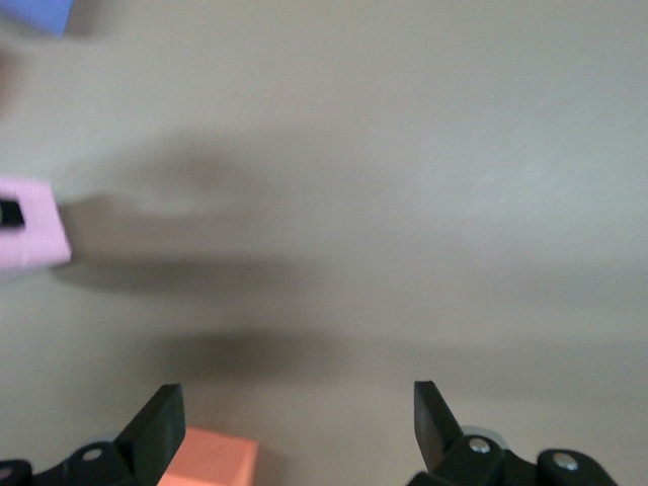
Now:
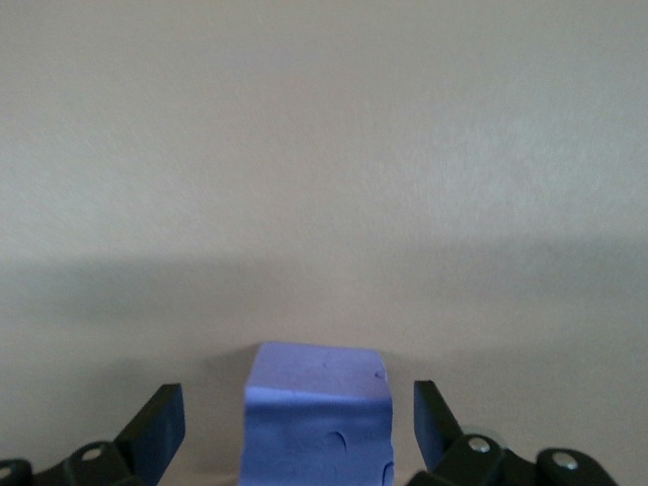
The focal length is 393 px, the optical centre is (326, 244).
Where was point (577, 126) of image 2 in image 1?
[404, 160]
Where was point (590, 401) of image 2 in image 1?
[405, 343]
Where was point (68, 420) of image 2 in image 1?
[75, 328]
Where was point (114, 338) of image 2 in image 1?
[105, 279]
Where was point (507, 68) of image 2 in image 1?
[360, 120]
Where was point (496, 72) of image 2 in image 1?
[352, 123]
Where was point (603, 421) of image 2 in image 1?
[413, 357]
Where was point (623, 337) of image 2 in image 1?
[429, 303]
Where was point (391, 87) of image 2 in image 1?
[283, 130]
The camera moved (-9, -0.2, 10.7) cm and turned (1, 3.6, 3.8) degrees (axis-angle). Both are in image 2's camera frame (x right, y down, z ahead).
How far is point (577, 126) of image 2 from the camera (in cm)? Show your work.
Match in image 1: (404, 160)
Lens distortion: small
Corrected for the turn = (404, 160) rotated by (-1, -3.6, -3.8) degrees = (373, 164)
Disparity in x = 373 - 577 = -204 px
Pixels from centre = 373 - 326 = 47 px
Depth = (focal length × move right - pixels from centre × move ahead) / disparity = (393 × (-9) - 47 × 10.7) / (-204) = (-3537 - 502.9) / (-204) = -4039.9 / (-204) = 19.8 cm
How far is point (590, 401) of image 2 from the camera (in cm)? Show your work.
Match in image 1: (405, 343)
Lens distortion: small
Corrected for the turn = (405, 343) rotated by (-1, -3.6, -3.8) degrees = (386, 345)
Disparity in x = 386 - 590 = -204 px
Pixels from centre = 386 - 326 = 60 px
Depth = (focal length × move right - pixels from centre × move ahead) / disparity = (393 × (-9) - 60 × 10.7) / (-204) = (-3537 - 642) / (-204) = -4179 / (-204) = 20.5 cm
